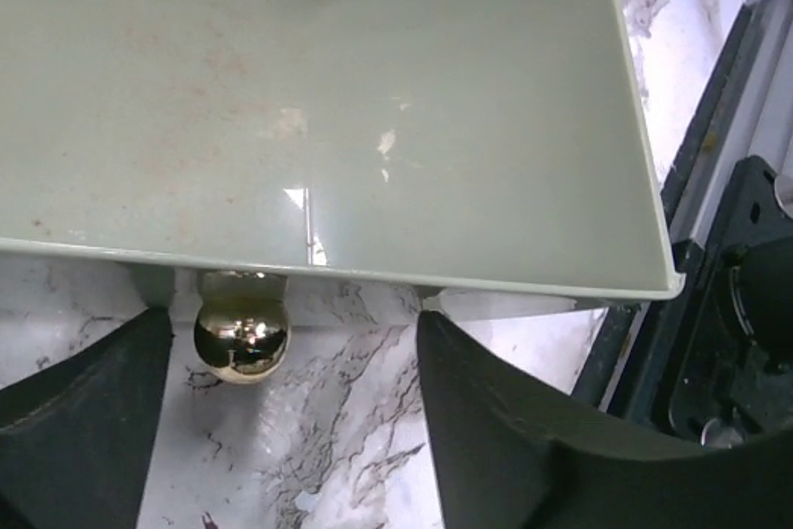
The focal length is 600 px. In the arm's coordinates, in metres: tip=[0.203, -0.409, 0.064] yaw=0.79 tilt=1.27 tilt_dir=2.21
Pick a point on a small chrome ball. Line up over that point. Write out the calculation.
Small chrome ball: pixel (241, 334)
Spot straight below the gripper: (292, 325)
Error right in the image ≈ -0.017 m
Error up in the image ≈ -0.006 m
Image right, in the arm's axes = (cos(yaw), sin(yaw)) = (cos(0.79), sin(0.79)) = (0.704, 0.710)
Image up, in the arm's axes = (-sin(yaw), cos(yaw)) = (-0.710, 0.704)
Move = error right · image right + error up · image up = -0.017 · (0.704, 0.710) + (-0.006) · (-0.710, 0.704) = (-0.008, -0.016) m
New position = tip + move = (0.203, -0.409) + (-0.008, -0.016) = (0.195, -0.425) m
Length of the move = √((-0.008)² + (-0.016)²) = 0.018 m
Lined up before moving (within 0.02 m)? 0.018 < 0.02, so yes
